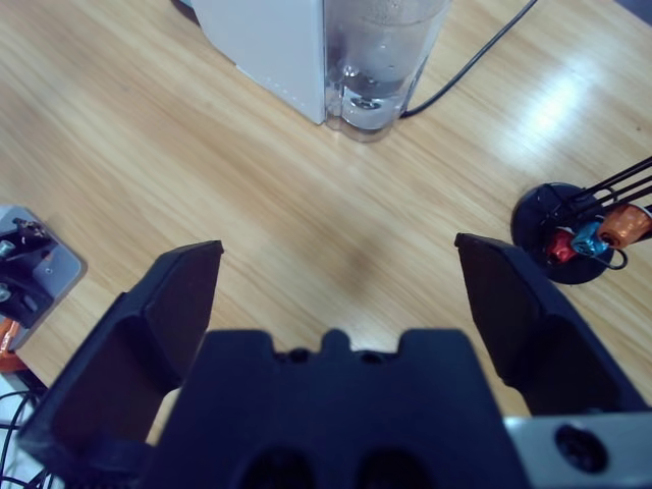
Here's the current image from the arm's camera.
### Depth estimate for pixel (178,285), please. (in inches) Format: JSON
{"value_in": 3.5}

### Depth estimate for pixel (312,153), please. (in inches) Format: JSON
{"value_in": 13.3}

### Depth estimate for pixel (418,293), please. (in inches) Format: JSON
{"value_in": 12.2}

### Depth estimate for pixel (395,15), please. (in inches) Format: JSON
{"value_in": 7.5}

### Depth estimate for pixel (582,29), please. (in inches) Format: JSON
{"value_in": 15.0}

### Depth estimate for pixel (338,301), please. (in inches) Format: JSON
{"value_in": 12.1}

